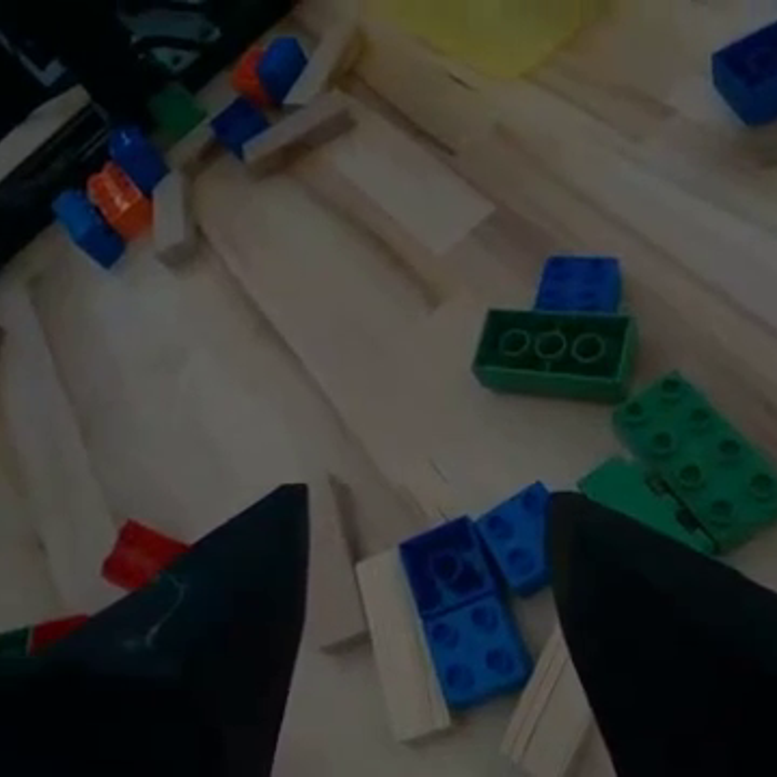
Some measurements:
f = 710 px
Input: Should the robot move its gripper left or right to get away from the small square blue studded brick near [581, 279]?
Output: left
Input: To reach the small square blue studded brick near [581, 279], does the long tan wooden block near [417, 711] need to go left or right, judging by the image?
Output: right
Input: Which direction in the image, down or up, should the small square blue studded brick near [581, 279] be moved toward the long tan wooden block near [417, 711]?
Output: down
Input: Would the gripper's fingertips pass the long tan wooden block near [417, 711] on a forward move of 23 cm?
Output: yep
